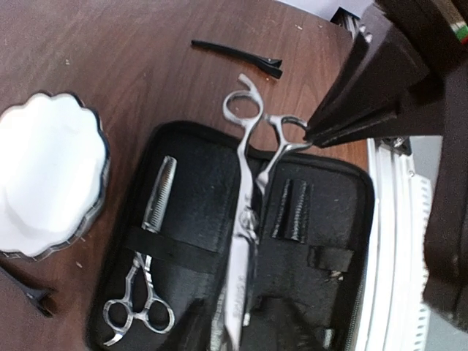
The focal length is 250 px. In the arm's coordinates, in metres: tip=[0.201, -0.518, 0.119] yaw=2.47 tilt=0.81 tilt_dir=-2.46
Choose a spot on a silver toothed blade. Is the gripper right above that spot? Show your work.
Silver toothed blade: at (158, 201)
Spot straight below the gripper: (215, 291)
Gap right in the image ≈ -0.049 m
Gap up in the image ≈ 0.070 m
Image right, in the arm's axes = (cos(yaw), sin(yaw)) = (cos(2.47), sin(2.47)) = (-0.783, 0.622)
Image up, in the arm's axes = (-sin(yaw), cos(yaw)) = (-0.622, -0.783)
Move = gap right * image right + gap up * image up = -0.049 * (-0.783, 0.622) + 0.070 * (-0.622, -0.783) = (-0.005, -0.085) m
Goal = tip + move = (0.201, -0.518) + (-0.005, -0.085) = (0.196, -0.603) m
Distance to move = sqrt((-0.005)^2 + (-0.085)^2) = 0.085 m
Lined up (within 0.02 m)? 0.085 >= 0.02, so no
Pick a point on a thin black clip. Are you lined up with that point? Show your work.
Thin black clip: at (270, 66)
Spot straight below the gripper: (215, 291)
Gap right in the image ≈ 0.054 m
Gap up in the image ≈ 0.239 m
Image right, in the arm's axes = (cos(yaw), sin(yaw)) = (cos(2.47), sin(2.47)) = (-0.783, 0.622)
Image up, in the arm's axes = (-sin(yaw), cos(yaw)) = (-0.622, -0.783)
Move = gap right * image right + gap up * image up = 0.054 * (-0.783, 0.622) + 0.239 * (-0.622, -0.783) = (-0.191, -0.154) m
Goal = tip + move = (0.201, -0.518) + (-0.191, -0.154) = (0.010, -0.672) m
Distance to move = sqrt((-0.191)^2 + (-0.154)^2) = 0.245 m
Lined up (within 0.02 m)? 0.245 >= 0.02, so no
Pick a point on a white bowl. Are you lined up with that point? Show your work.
White bowl: at (54, 150)
Spot straight below the gripper: (215, 291)
Gap right in the image ≈ -0.135 m
Gap up in the image ≈ 0.092 m
Image right, in the arm's axes = (cos(yaw), sin(yaw)) = (cos(2.47), sin(2.47)) = (-0.783, 0.622)
Image up, in the arm's axes = (-sin(yaw), cos(yaw)) = (-0.622, -0.783)
Move = gap right * image right + gap up * image up = -0.135 * (-0.783, 0.622) + 0.092 * (-0.622, -0.783) = (0.048, -0.156) m
Goal = tip + move = (0.201, -0.518) + (0.048, -0.156) = (0.249, -0.674) m
Distance to move = sqrt(0.048^2 + (-0.156)^2) = 0.163 m
Lined up (within 0.02 m)? 0.163 >= 0.02, so no
